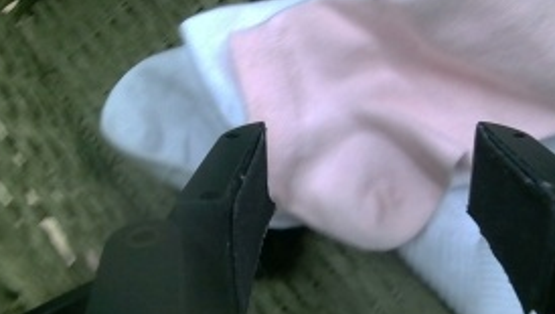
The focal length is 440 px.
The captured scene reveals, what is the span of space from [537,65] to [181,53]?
0.132m

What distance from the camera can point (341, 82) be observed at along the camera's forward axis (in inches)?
6.43

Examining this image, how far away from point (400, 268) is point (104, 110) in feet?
0.440

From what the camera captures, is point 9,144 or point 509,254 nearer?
point 509,254

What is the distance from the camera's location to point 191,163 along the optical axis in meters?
0.177

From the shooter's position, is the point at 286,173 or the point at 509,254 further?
the point at 286,173

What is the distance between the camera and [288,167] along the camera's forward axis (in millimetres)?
158

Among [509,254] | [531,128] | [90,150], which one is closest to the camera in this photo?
[509,254]

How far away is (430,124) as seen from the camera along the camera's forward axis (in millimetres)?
153

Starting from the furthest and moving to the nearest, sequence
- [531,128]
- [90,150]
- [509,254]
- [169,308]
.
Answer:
[90,150], [531,128], [509,254], [169,308]

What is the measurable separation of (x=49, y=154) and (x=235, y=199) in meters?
0.118

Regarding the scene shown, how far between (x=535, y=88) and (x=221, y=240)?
121 mm

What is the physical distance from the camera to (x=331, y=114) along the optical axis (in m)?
0.161

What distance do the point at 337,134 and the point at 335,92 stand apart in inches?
0.65

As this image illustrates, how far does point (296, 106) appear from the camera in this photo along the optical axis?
6.28 inches

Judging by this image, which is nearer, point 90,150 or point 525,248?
point 525,248

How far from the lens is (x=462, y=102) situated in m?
0.150

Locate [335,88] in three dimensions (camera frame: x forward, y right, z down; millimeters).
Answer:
(164, 22, -26)

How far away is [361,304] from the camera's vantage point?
0.187m

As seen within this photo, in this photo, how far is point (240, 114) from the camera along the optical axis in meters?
0.162

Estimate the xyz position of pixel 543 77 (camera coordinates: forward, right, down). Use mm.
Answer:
(134, 88, -26)

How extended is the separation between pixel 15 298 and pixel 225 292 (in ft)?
0.203

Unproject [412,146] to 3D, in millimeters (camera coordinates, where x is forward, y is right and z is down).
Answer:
(152, 48, -4)
